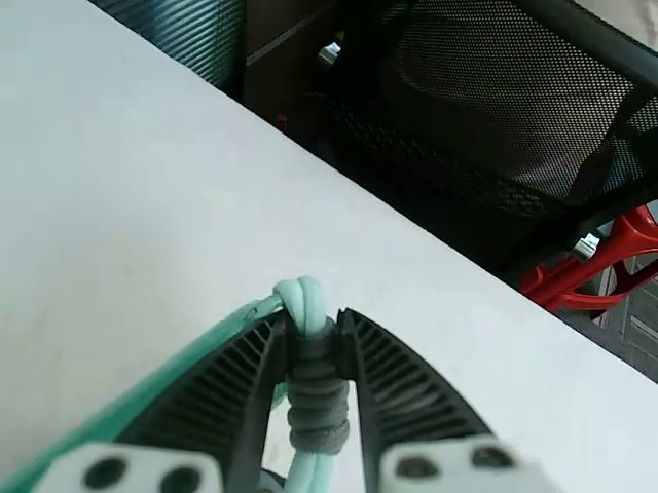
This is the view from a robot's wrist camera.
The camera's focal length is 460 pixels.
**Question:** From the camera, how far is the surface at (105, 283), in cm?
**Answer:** 33 cm.

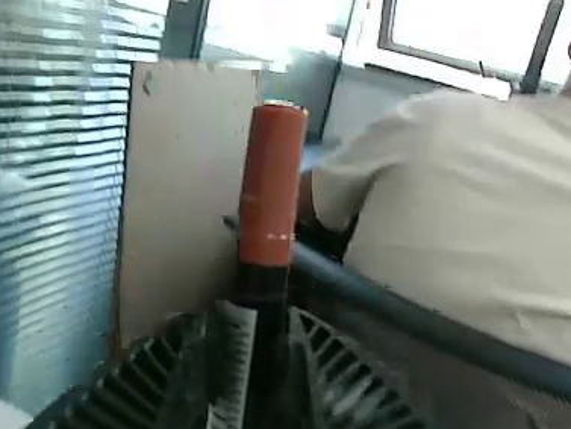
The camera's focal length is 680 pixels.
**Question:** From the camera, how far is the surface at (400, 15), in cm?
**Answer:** 226 cm.

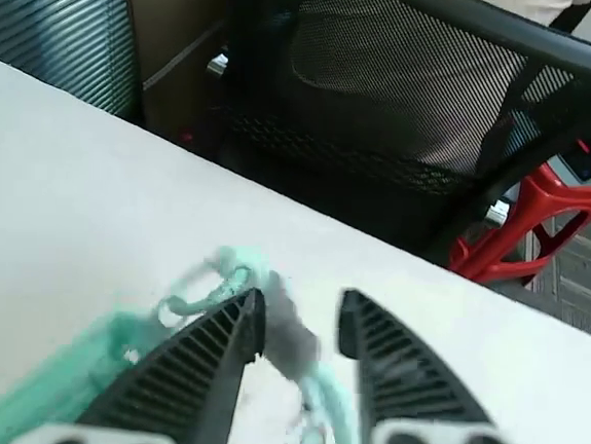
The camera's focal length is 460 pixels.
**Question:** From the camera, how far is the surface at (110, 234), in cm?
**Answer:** 36 cm.

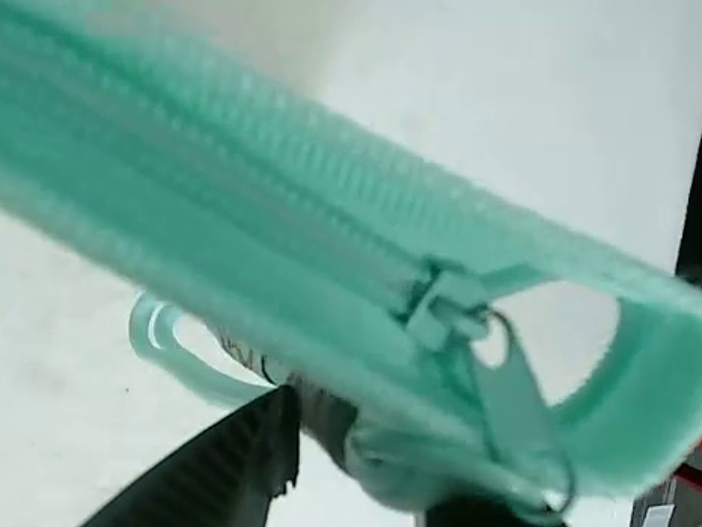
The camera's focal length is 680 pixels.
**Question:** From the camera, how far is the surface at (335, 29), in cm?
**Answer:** 27 cm.

